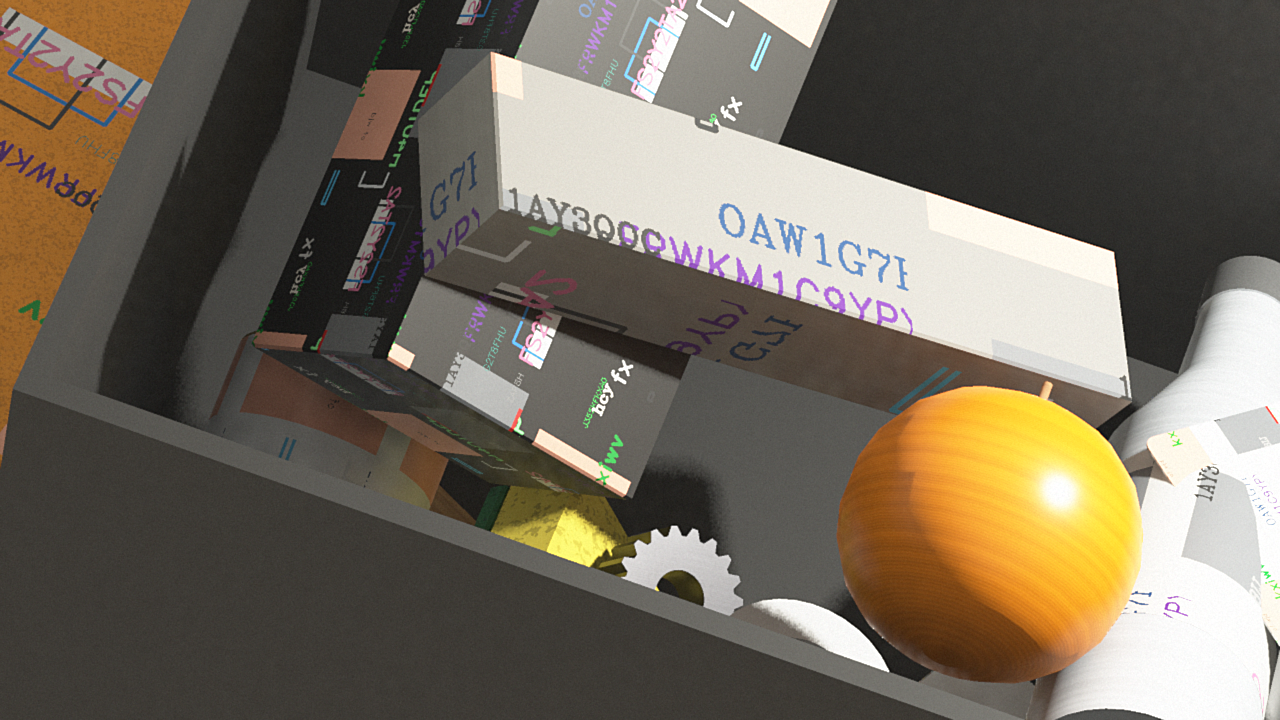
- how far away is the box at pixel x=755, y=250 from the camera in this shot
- 1.40 meters
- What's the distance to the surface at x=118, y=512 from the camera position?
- 1.34 meters
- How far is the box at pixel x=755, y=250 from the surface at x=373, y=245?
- 0.10 meters
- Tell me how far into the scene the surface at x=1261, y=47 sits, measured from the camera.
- 1.53 meters
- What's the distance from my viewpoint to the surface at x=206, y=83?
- 1.42 meters
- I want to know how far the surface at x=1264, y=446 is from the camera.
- 1.47 meters
